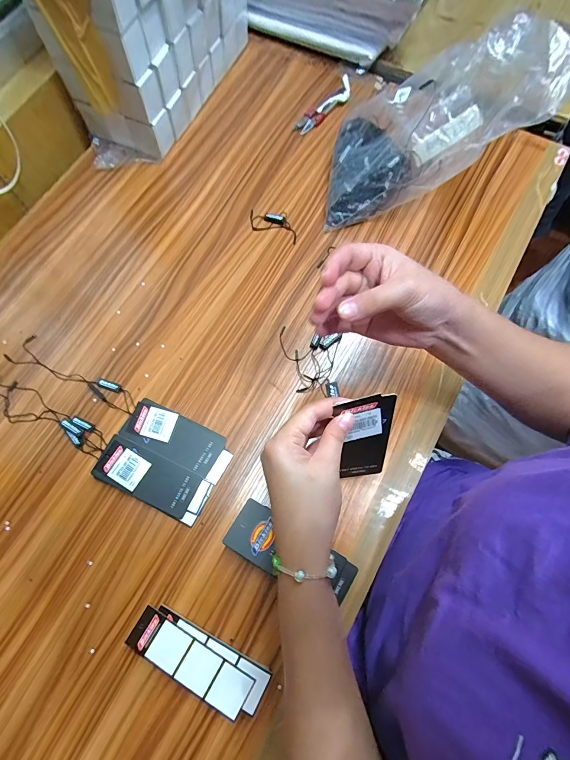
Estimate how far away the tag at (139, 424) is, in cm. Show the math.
Endpoints: (5, 356), (223, 471)
Real span ≈ 27.9 cm
Span in the image = √((223 − 5)² + (471 − 356)²) = 246 px
Focal length ≈ 340 px
Distance from the camera = focal length × real span / span in the image = 340 × 27.9 / 246 = 38.6 cm
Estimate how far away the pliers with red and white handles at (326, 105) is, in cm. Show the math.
Endpoints: (349, 78), (296, 132)
Real span ≈ 11.2 cm
Span in the image = √((349 − 296)² + (132 − 78)²) = 76 px
Distance from the camera = focal length × real span / span in the image = 340 × 11.2 / 76 = 50.1 cm
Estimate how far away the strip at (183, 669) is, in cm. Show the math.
Endpoints: (137, 621), (246, 700)
Real span ≈ 12.2 cm
Span in the image = √((246 − 137)² + (700 − 621)²) = 135 px
Distance from the camera = focal length × real span / span in the image = 340 × 12.2 / 135 = 30.7 cm
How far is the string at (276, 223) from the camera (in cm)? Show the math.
Endpoints: (249, 219), (297, 234)
Real span ≈ 6.6 cm
Span in the image = √((297 − 249)² + (234 − 219)²) = 50 px
Distance from the camera = focal length × real span / span in the image = 340 × 6.6 / 50 = 44.9 cm
